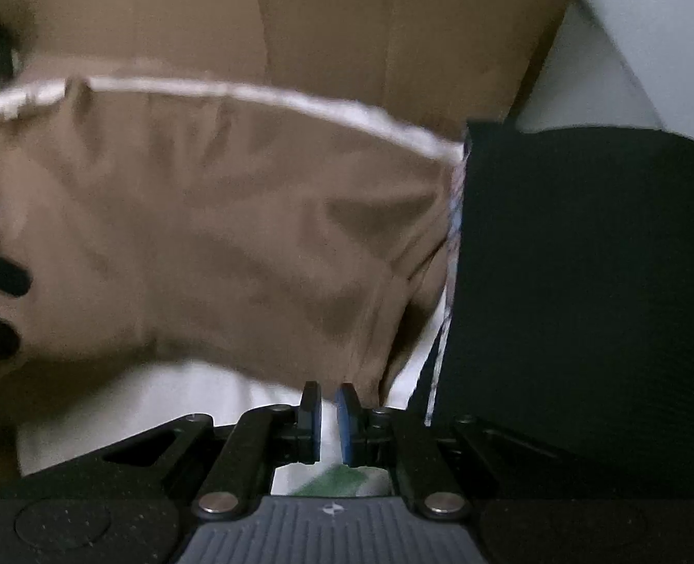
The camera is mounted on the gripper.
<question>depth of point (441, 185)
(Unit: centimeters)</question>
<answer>From the viewpoint of this photo, point (441, 185) is 25.3 centimeters away.</answer>
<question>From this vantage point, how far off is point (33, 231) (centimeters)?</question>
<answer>The z-distance from the camera to point (33, 231) is 20.7 centimeters.</answer>
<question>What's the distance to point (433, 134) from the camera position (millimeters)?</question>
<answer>Point (433, 134) sits 297 millimeters from the camera.</answer>
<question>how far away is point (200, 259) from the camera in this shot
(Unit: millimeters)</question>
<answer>Point (200, 259) lies at roughly 210 millimeters from the camera.</answer>
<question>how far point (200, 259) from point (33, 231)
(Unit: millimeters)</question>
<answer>Point (200, 259) and point (33, 231) are 142 millimeters apart.</answer>
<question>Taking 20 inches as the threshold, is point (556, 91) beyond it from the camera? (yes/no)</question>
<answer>No</answer>
